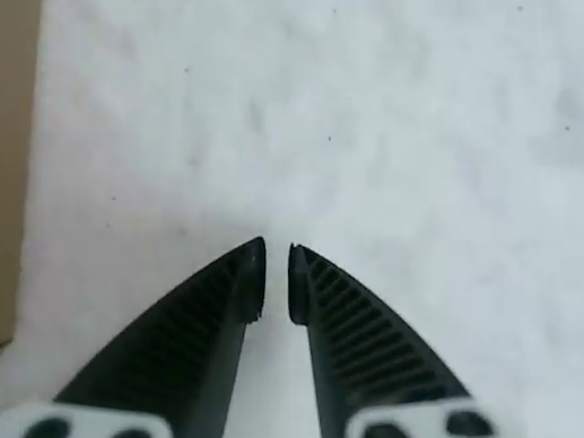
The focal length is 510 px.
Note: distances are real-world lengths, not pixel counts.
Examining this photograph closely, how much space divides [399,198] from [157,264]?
76 mm

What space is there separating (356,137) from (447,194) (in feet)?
0.111

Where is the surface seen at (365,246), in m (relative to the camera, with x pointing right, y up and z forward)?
(0.022, -0.008, 0.155)

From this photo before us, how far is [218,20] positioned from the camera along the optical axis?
157 millimetres

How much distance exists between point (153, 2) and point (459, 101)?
0.100 metres

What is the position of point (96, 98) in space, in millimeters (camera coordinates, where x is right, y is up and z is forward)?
(-59, 36, 155)

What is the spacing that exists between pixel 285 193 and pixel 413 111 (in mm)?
48

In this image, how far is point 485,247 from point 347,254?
4.3 cm

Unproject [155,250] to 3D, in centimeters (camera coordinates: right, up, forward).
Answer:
(-4.0, -0.9, 15.2)

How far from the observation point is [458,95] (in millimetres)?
159

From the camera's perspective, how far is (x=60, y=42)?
0.156 m

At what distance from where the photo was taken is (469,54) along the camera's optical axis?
16.0 centimetres

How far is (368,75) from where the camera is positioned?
15.9 centimetres

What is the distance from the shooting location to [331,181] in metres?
0.156

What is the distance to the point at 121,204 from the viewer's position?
0.153 metres

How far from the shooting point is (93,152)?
0.154m

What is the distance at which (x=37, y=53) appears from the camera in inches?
6.09

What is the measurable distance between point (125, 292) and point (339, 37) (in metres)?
0.101
